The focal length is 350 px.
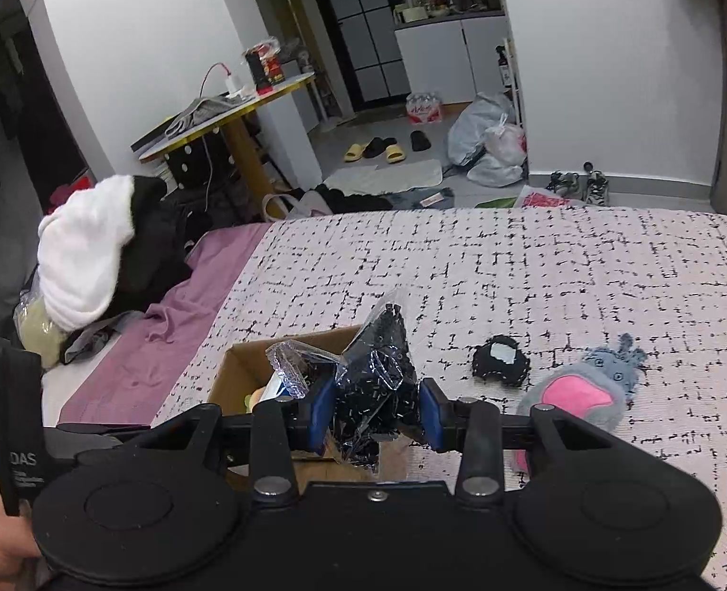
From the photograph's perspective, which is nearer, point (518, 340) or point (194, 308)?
point (518, 340)

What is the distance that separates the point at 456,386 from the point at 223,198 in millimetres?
1305

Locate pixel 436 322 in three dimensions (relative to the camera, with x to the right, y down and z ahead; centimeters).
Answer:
(8.4, 3.1, 40.2)

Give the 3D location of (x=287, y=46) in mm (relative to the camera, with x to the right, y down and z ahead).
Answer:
(-664, -2115, 2435)

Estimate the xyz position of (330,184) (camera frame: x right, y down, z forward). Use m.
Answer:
(-0.188, -0.619, 1.913)

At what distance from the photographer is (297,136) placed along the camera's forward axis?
173.1 cm

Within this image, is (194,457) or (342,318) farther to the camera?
(342,318)

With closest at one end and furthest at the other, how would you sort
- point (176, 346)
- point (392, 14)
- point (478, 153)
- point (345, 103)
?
point (176, 346)
point (478, 153)
point (392, 14)
point (345, 103)

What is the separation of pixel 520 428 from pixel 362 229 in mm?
535

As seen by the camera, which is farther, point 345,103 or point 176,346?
point 345,103

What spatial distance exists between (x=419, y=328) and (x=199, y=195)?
127.5cm

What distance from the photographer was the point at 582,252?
40.5 centimetres

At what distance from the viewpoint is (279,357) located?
15.1 centimetres

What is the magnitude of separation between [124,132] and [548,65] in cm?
179.7

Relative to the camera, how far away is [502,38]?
1.77m

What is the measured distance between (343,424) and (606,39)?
1.46 m

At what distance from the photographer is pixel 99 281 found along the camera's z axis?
1.904ft

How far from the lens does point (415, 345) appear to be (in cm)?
38.4

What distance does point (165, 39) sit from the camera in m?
1.21

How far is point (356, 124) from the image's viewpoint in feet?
8.94

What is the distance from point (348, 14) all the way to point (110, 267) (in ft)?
9.84

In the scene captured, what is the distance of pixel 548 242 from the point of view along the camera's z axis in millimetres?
438

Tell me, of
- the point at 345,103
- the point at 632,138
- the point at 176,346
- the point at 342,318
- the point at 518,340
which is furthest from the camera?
the point at 345,103
